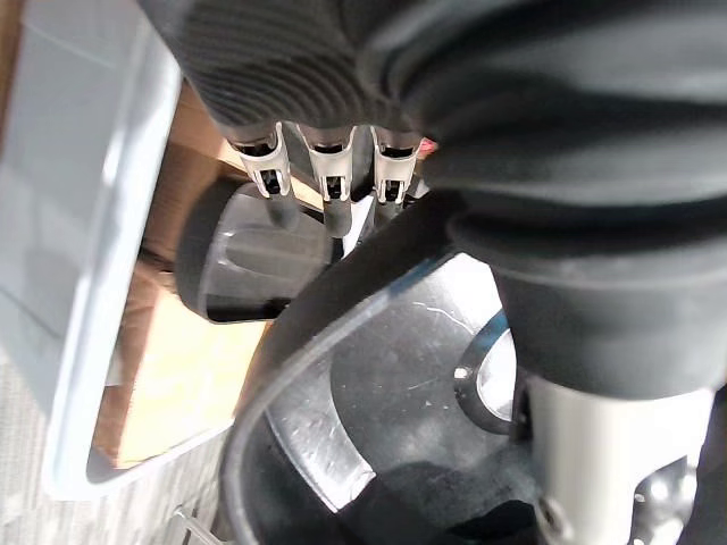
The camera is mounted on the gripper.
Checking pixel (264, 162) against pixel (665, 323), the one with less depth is pixel (665, 323).
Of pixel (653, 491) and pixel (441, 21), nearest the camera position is pixel (441, 21).
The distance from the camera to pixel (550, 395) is 2.6 in.
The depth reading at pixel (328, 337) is 3.4 in.
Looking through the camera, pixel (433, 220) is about 3.0 in away.
